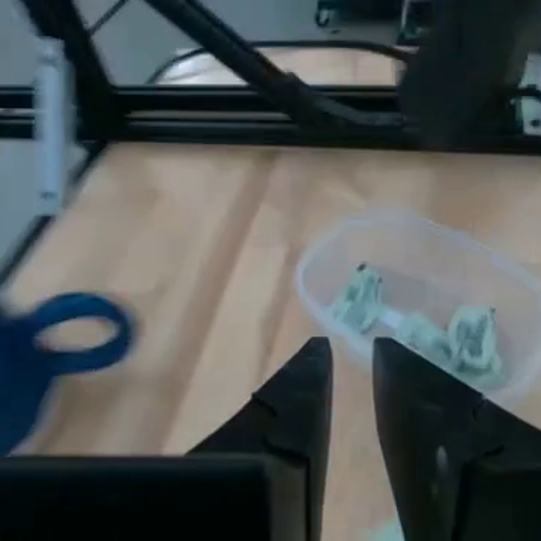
How far am I from the tub at (429, 307), measured at the fingertips? (Unit: mm) Reply in plain English.

It's 221 mm.

